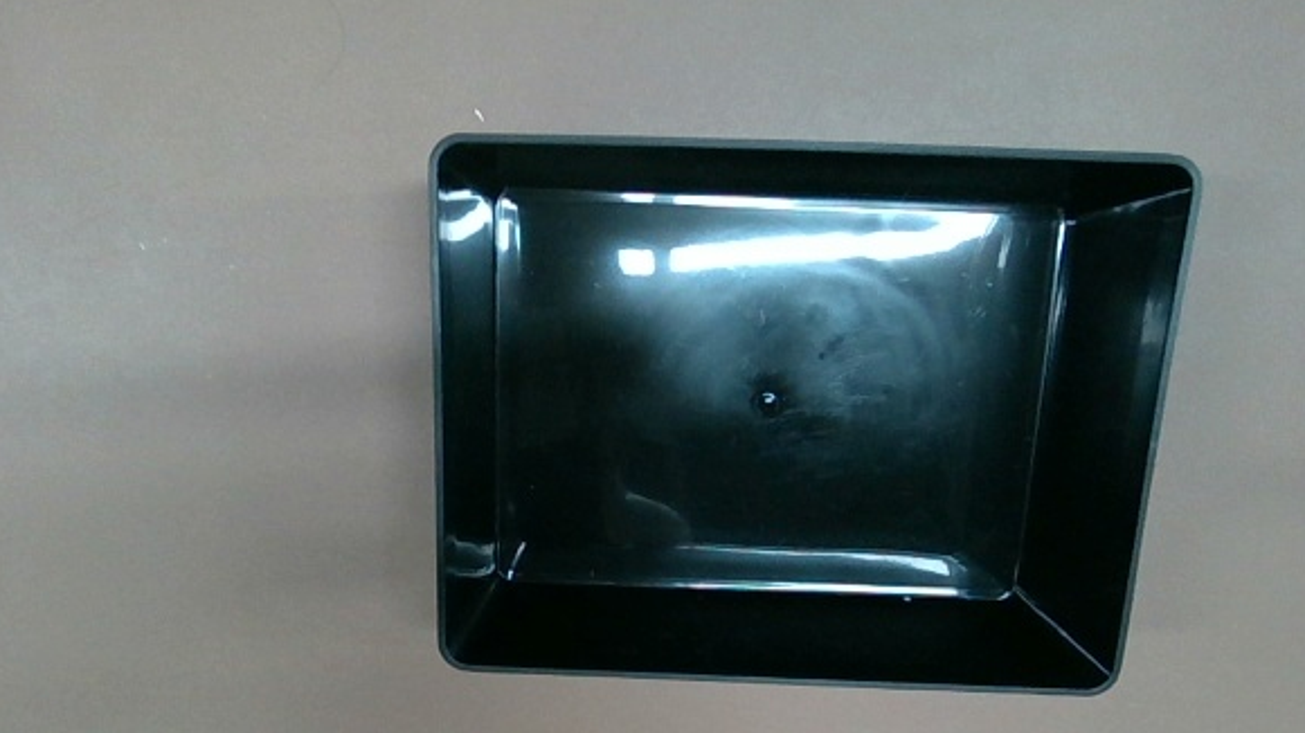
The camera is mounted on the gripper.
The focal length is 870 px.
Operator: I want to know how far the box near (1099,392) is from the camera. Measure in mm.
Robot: 429
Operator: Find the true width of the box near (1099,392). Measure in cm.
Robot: 33.1
